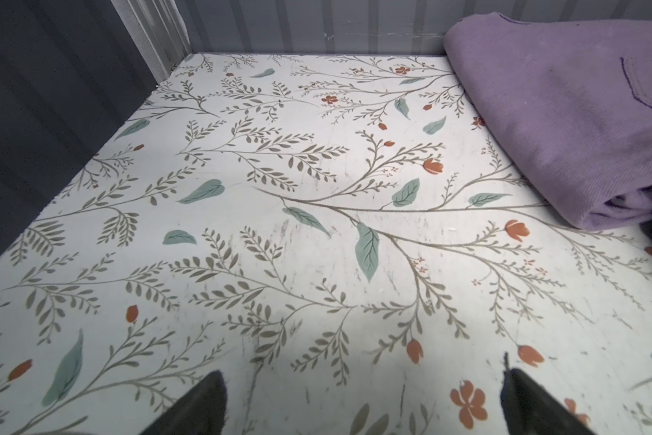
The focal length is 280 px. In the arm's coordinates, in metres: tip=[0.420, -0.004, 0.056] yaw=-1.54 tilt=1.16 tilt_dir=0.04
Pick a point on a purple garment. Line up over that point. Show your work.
Purple garment: pixel (612, 104)
Spot straight below the gripper: (364, 410)
Error right in the image ≈ 0.198 m
Error up in the image ≈ 0.185 m
Image right, in the arm's axes = (cos(yaw), sin(yaw)) = (cos(-1.54), sin(-1.54)) = (0.031, -1.000)
Image up, in the arm's axes = (-sin(yaw), cos(yaw)) = (1.000, 0.031)
Move = error right * image right + error up * image up = 0.198 * (0.031, -1.000) + 0.185 * (1.000, 0.031) = (0.191, -0.192) m
Goal = tip + move = (0.420, -0.004) + (0.191, -0.192) = (0.611, -0.196) m
Length of the move = sqrt(0.191^2 + (-0.192)^2) = 0.271 m
Lined up before the move (within 0.02 m)? 0.271 >= 0.02, so no
